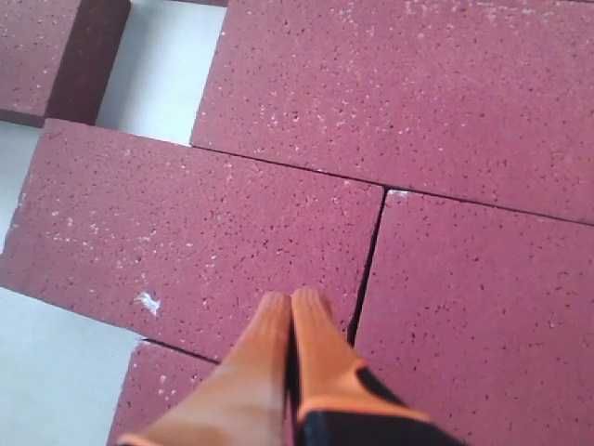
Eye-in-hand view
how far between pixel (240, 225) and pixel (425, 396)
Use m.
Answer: about 0.14 metres
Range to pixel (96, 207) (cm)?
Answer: about 30 centimetres
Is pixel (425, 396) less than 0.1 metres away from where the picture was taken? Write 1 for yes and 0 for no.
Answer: 0
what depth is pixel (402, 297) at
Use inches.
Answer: about 10 inches
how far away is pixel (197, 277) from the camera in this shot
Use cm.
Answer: about 28 centimetres
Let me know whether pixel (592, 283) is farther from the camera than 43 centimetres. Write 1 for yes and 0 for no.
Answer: 0
